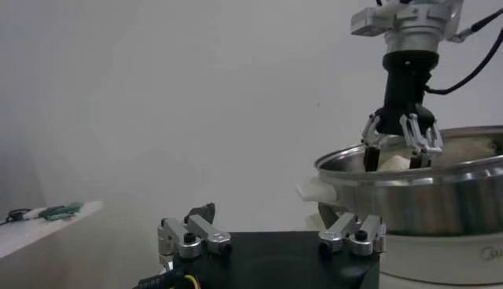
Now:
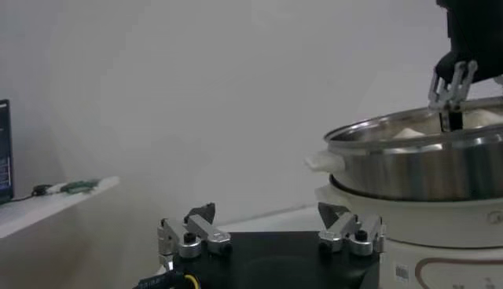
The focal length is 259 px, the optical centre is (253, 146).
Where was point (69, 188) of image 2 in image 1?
[48, 215]
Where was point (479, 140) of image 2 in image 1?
[468, 175]
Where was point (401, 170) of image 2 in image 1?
[393, 203]
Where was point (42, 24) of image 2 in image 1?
[29, 44]
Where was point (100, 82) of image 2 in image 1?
[88, 103]
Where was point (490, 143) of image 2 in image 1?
[480, 178]
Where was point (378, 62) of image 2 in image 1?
[366, 87]
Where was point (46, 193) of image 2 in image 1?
[23, 219]
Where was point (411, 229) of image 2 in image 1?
[404, 263]
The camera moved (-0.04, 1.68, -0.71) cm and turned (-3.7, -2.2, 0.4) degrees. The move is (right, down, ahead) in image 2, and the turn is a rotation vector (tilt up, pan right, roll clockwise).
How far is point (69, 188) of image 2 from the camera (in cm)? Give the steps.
In image 1: (48, 215)
Lens distortion: small
Corrected for the turn = (48, 215) rotated by (3.7, 2.2, -0.4) degrees = (67, 197)
Disparity in y = 197 - 188 = 9 px, too small to triangulate
Estimated depth ≈ 53.4 cm
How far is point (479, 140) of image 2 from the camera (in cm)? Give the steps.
In image 1: (468, 175)
Lens distortion: small
Corrected for the turn = (468, 175) rotated by (3.7, 2.2, -0.4) degrees = (484, 157)
Disparity in y = 157 - 140 = 17 px
Pixels from centre = 157 - 146 = 11 px
Depth = (focal length * move down - pixels from centre * move ahead) / disparity = (259 * 1.68 - 11 * (-0.71)) / 17 = (435.12 - (-7.81)) / 17 = 442.93 / 17 = 26.1 cm
